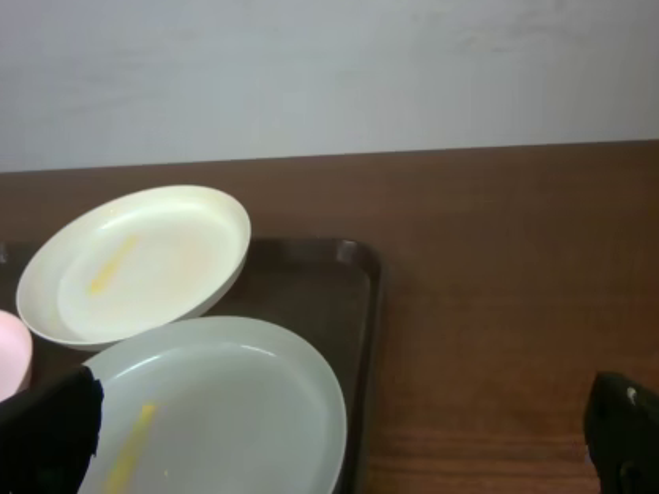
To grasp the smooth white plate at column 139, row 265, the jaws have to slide left.
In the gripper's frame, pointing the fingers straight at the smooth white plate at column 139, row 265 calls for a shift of 173 millimetres left and 156 millimetres down.
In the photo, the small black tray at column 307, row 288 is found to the left of the gripper.
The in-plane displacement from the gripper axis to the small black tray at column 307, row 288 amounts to 27 millimetres left and 154 millimetres down.
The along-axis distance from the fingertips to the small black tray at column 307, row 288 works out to 269 millimetres.
